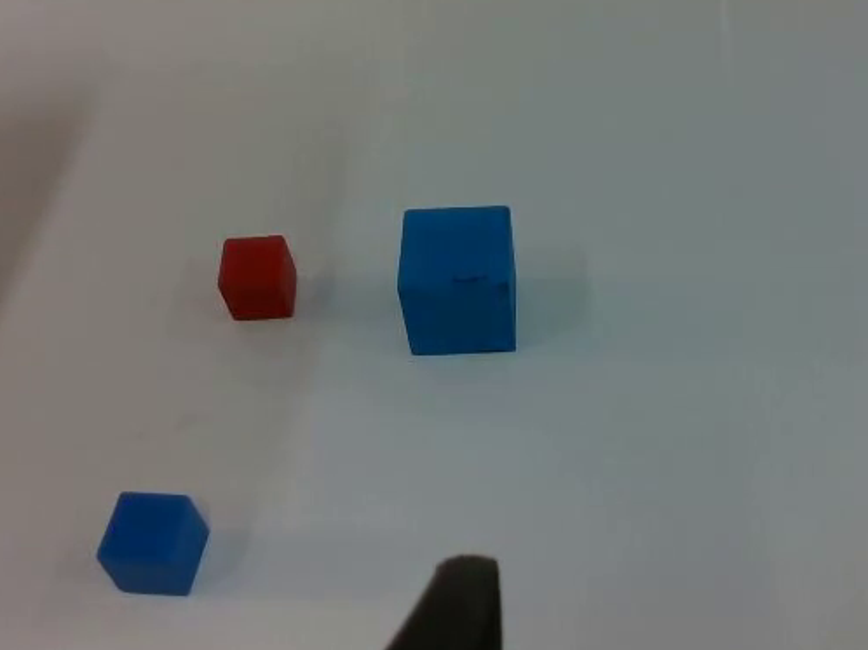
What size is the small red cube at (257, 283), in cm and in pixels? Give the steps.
Physical size ≈ 4.0 cm
Endpoints: (257, 237), (257, 319)
Size in pixels = 319 − 237 = 82 px
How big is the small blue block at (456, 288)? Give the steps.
Physical size ≈ 6.7 cm
Endpoints: (453, 207), (459, 352)
Size in pixels = √((459 − 453)² + (352 − 207)²) = 145 px
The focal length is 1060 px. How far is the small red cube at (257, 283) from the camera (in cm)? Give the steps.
Depth = focal length × physical size / size in pixels = 1060 × 4.0 / 82 = 51.7 cm
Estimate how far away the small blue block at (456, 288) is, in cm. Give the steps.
Depth = focal length × physical size / size in pixels = 1060 × 6.7 / 145 = 49.0 cm
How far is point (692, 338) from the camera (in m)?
0.501
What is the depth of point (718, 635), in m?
0.406
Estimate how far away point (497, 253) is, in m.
0.472
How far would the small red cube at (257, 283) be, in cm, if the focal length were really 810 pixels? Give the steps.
Depth = focal length × physical size / size in pixels = 810 × 4.0 / 82 = 39.5 cm
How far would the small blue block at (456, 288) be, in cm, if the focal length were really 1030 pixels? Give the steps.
Depth = focal length × physical size / size in pixels = 1030 × 6.7 / 145 = 47.6 cm
